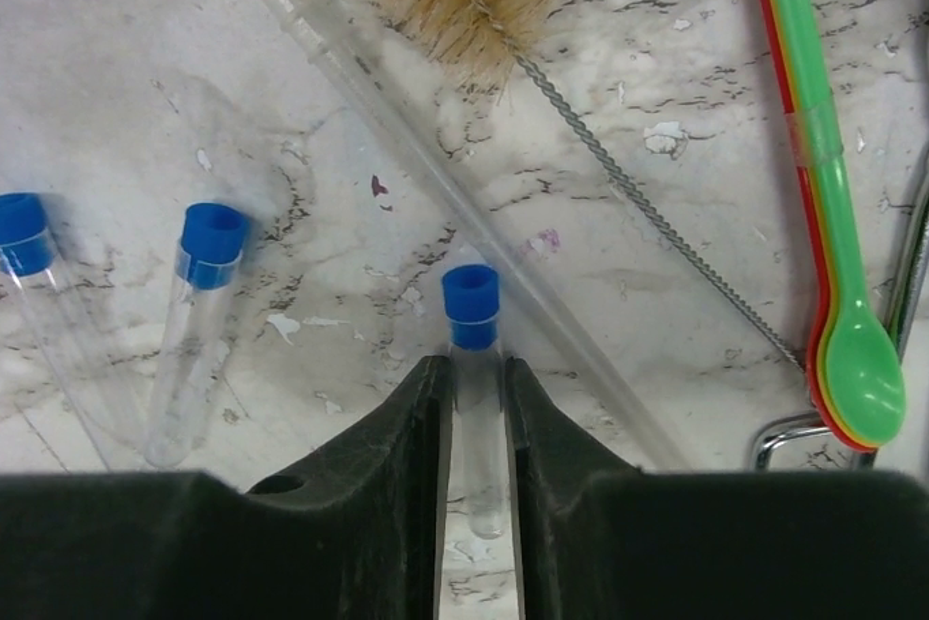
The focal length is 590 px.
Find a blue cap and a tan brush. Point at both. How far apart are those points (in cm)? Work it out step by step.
Blue cap: pixel (471, 280), depth ≈ 13.3 cm
Tan brush: pixel (467, 10), depth ≈ 10.7 cm
Difference in the image plane ≈ 4.8 cm
Depth difference = 13.3 - 10.7 = 2.6 cm
Straight-line distance = sqrt(difference in the image plane^2 + depth difference^2) = sqrt(4.8^2 + 2.6^2) = 5.5 cm
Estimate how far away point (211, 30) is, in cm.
11.6
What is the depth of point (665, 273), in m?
0.134
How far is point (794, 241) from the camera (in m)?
0.128
